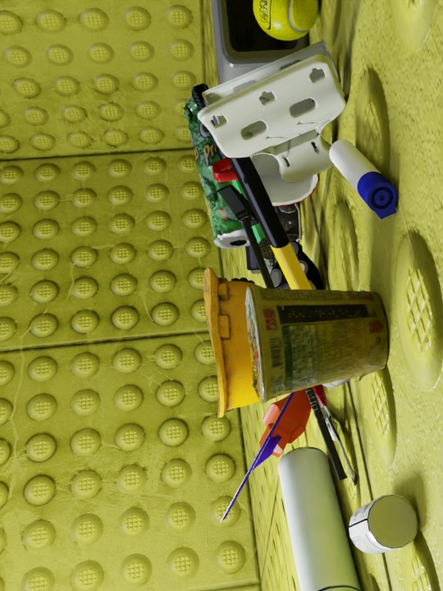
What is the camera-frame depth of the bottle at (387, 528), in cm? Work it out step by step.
Edges: (348, 524), (418, 524)
True span parallel to the image plane ≈ 5.7 cm
Span in the image = 418 − 348 = 70 px
Focal length ≈ 750 px
Depth = focal length × true span / span in the image = 750 × 5.7 / 70 = 61.1 cm
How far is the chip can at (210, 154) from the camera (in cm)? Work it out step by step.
Edges: (195, 87), (233, 248)
True span parallel to the image plane ≈ 23.5 cm
Span in the image = √((233 − 195)² + (248 − 87)²) = 165 px
Depth = focal length × true span / span in the image = 750 × 23.5 / 165 = 106.8 cm
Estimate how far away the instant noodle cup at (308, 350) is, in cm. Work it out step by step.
Edges: (249, 343), (388, 343)
True span parallel to the image plane ≈ 11.7 cm
Span in the image = 388 − 249 = 139 px
Depth = focal length × true span / span in the image = 750 × 11.7 / 139 = 63.1 cm
